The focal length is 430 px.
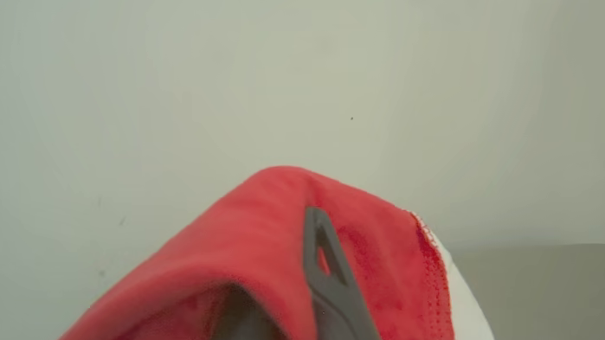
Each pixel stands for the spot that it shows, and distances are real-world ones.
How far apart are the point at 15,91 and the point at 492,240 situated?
89.5 cm

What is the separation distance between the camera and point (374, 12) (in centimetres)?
69.6

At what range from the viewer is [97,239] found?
2.196ft

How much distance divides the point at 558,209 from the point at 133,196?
2.919 ft

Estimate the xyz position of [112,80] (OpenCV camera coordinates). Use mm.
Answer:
(-272, -127, 622)

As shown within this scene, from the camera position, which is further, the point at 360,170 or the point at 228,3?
the point at 360,170

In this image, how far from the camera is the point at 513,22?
761mm

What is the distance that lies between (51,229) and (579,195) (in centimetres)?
106.2

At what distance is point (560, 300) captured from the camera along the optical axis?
1.825ft

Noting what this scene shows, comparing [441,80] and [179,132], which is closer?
[179,132]

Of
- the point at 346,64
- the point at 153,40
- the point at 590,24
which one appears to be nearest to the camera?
the point at 153,40

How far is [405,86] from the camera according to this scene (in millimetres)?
745

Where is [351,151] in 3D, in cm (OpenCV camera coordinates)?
(8.8, -3.1, 75.2)

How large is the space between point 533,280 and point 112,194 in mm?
657

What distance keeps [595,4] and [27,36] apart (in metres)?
0.950

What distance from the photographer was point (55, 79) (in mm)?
601

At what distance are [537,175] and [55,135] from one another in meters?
0.901

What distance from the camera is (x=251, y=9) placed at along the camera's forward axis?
646 mm

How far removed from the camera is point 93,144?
63.5 cm

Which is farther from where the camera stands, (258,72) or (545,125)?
(545,125)

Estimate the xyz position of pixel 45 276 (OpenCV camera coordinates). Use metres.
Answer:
(-0.411, 0.170, 0.660)

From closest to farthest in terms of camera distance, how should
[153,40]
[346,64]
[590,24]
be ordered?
[153,40] → [346,64] → [590,24]

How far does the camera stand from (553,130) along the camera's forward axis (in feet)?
2.817
